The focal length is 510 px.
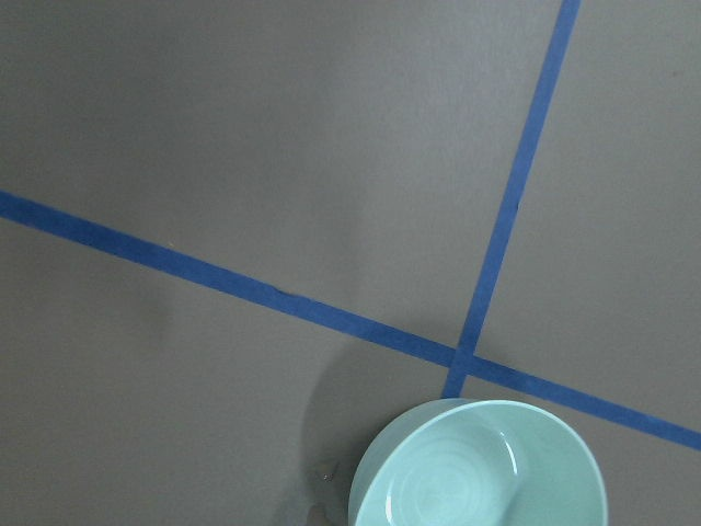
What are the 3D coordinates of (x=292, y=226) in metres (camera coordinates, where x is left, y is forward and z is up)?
(0.026, 0.231, 0.018)

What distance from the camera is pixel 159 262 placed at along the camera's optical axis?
0.218m

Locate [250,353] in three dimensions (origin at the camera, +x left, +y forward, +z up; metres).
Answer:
(0.045, 0.228, -0.039)

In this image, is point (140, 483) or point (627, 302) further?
point (627, 302)

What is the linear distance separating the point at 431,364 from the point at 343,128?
120mm

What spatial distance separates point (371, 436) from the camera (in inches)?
9.56

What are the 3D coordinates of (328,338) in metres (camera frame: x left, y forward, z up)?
(0.010, 0.236, -0.034)

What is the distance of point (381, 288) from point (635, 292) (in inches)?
5.68

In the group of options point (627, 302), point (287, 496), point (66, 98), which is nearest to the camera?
point (66, 98)

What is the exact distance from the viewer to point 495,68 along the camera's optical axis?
0.252 meters

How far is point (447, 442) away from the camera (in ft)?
0.802

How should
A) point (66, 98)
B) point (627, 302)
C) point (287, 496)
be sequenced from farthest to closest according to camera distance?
point (627, 302) > point (287, 496) > point (66, 98)

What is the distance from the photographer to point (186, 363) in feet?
0.727

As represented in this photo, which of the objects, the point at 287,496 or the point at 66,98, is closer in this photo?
the point at 66,98

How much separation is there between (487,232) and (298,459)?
0.466 feet

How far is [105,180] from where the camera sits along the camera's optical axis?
21.1 centimetres

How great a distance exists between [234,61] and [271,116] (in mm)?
28

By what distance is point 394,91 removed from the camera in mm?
240

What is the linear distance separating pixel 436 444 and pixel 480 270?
0.087 meters

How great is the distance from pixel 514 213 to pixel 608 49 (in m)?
0.103

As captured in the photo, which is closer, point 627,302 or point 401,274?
point 401,274

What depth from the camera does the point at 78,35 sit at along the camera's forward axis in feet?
0.678

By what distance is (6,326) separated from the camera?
204 mm
